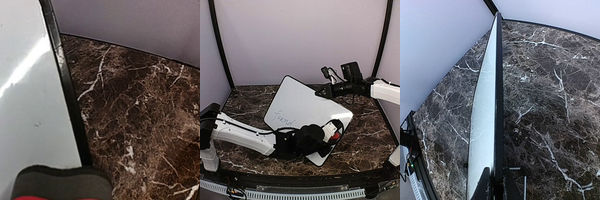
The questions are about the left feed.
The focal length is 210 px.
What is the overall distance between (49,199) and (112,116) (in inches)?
10.74

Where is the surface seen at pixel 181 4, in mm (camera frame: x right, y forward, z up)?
(193, 426, 215)

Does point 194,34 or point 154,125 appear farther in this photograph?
point 194,34

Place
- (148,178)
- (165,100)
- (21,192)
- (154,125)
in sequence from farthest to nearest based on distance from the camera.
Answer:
(165,100) > (154,125) > (148,178) > (21,192)

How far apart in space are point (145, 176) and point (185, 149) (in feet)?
0.251

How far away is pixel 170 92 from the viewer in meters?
0.376

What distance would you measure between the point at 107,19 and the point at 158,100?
281 mm

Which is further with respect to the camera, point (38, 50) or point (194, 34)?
point (194, 34)

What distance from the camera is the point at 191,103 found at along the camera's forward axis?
0.358 m

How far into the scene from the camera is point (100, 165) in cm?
26.9

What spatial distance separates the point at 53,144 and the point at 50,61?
3.8cm

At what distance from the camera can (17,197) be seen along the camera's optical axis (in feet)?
0.198

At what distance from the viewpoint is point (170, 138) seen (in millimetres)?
304

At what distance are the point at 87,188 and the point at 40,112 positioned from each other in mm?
41

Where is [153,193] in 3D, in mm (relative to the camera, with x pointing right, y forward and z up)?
(71, 243, -114)

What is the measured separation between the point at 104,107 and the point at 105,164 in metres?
0.103

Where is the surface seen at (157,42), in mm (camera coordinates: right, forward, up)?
(149, 517, 145)

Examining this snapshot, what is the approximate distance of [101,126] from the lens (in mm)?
316

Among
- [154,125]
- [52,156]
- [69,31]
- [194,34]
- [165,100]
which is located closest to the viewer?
[52,156]

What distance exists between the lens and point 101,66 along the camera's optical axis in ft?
1.386

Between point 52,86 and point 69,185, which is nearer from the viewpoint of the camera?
point 69,185

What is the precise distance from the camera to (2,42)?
88mm

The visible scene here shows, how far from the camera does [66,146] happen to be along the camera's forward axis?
9.4 centimetres
